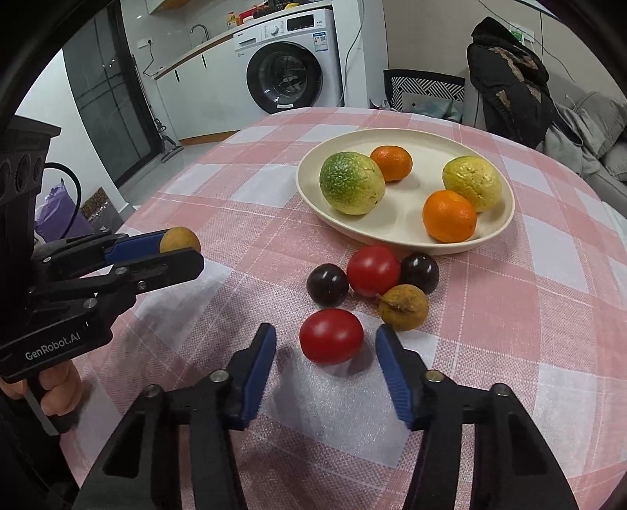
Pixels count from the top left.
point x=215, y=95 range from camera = 49.7 in.
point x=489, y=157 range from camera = 9.5 in.
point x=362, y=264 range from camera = 5.0 in.
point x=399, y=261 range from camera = 5.4 in.
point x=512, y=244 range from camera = 6.0 in.
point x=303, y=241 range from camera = 7.1 in.
